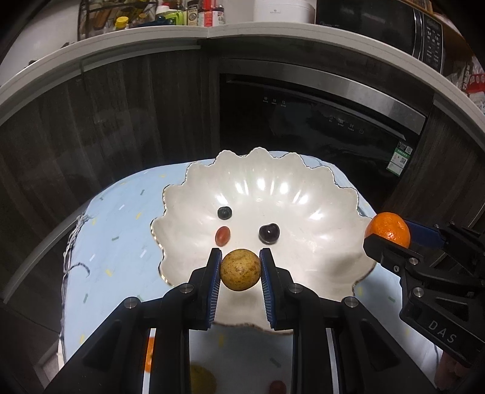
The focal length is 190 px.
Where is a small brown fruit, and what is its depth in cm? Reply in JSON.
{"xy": [240, 269], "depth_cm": 10.0}
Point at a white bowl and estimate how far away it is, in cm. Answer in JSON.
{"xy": [318, 212], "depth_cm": 28.5}
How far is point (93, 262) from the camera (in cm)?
21.7
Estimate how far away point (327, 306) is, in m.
0.07
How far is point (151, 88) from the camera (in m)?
0.38
